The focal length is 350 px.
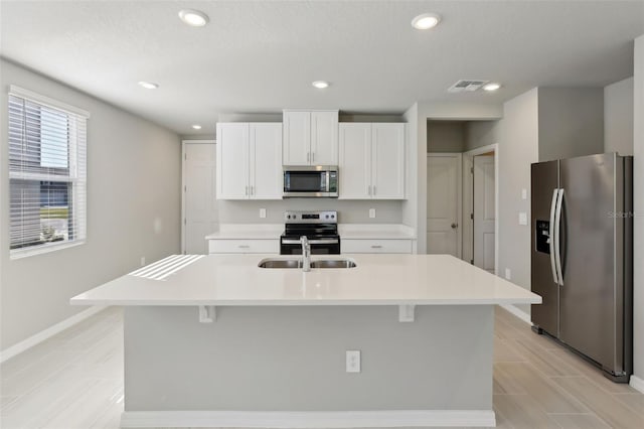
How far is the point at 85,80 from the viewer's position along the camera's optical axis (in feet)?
10.6

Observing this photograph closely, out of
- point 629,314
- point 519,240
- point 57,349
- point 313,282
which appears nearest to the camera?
point 313,282

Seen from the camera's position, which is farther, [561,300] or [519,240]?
[519,240]

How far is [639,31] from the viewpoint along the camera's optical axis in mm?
2326

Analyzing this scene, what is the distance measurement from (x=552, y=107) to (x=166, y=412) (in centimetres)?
408

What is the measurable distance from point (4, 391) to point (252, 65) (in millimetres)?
2862

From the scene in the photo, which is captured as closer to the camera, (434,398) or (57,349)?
(434,398)

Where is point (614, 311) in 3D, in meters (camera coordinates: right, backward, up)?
(2.04, -2.48, -0.68)

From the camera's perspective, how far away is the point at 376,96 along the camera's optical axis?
3770 mm

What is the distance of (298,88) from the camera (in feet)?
11.4

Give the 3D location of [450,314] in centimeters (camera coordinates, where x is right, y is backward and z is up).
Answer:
(73, -202, -57)

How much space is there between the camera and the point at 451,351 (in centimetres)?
203

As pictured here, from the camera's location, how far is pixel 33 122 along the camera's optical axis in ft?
10.1

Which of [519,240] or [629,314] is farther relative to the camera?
[519,240]

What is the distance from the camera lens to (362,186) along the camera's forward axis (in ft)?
14.3

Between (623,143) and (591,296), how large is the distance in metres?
1.59

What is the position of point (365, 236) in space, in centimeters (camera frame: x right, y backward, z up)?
(51, -414, -25)

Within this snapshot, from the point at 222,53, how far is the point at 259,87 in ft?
2.68

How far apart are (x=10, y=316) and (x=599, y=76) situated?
5.35 metres

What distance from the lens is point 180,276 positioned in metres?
2.00

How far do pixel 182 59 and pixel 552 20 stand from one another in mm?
2565

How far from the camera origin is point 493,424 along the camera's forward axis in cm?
199

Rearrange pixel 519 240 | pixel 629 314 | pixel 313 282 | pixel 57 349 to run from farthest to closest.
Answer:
pixel 519 240 → pixel 57 349 → pixel 629 314 → pixel 313 282
